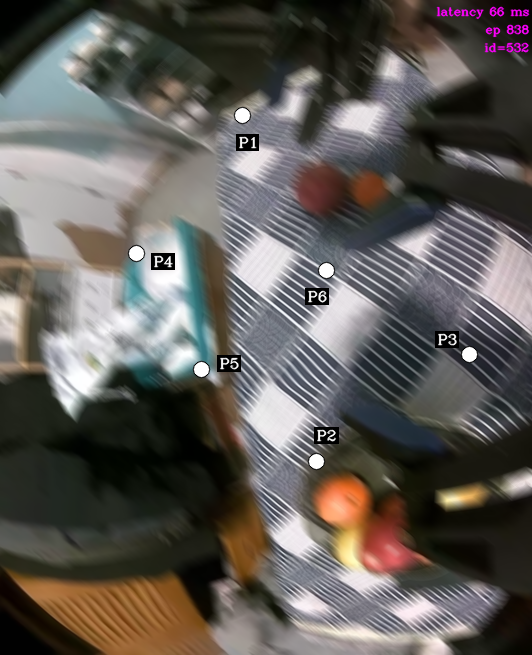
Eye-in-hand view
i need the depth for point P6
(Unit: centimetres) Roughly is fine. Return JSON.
{"answer_cm": 31}
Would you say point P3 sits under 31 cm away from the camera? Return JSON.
{"answer": true}
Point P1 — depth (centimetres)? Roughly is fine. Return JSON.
{"answer_cm": 39}
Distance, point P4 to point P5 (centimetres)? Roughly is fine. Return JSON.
{"answer_cm": 139}
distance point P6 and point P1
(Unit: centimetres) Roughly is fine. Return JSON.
{"answer_cm": 42}
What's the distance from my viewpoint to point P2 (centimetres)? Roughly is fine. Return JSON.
{"answer_cm": 24}
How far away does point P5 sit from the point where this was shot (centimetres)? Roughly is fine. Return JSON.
{"answer_cm": 48}
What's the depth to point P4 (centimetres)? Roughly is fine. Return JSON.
{"answer_cm": 145}
